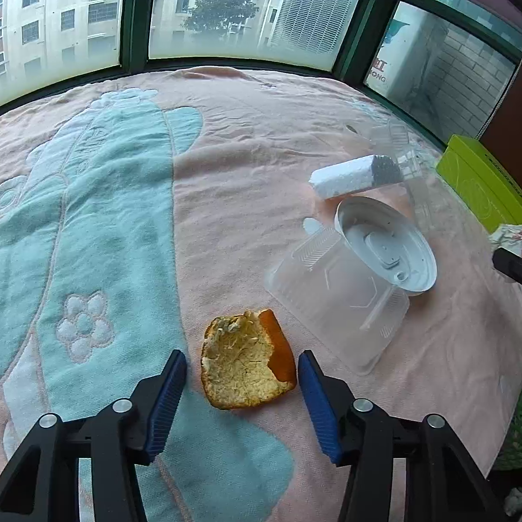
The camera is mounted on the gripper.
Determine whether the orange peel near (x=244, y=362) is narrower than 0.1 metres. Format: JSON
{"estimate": true}
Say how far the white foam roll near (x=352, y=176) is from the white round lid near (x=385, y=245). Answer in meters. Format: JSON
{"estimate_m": 0.064}
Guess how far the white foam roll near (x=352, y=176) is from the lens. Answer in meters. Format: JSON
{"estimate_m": 0.162}
